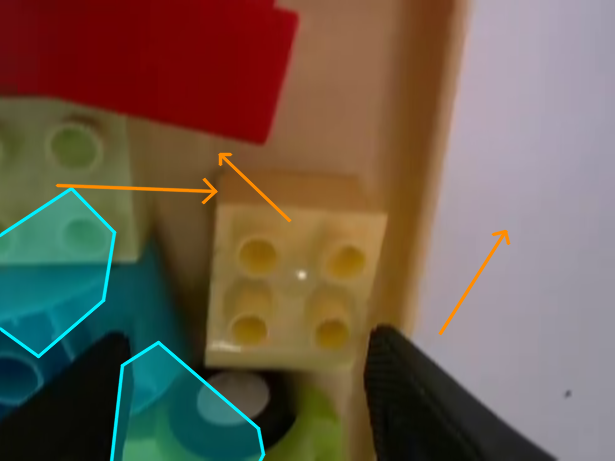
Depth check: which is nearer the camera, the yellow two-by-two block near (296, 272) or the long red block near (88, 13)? the long red block
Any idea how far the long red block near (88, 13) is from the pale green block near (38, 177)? about 3.3cm
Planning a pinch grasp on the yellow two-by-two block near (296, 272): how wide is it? about 3.2cm
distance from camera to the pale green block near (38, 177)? about 8.5cm
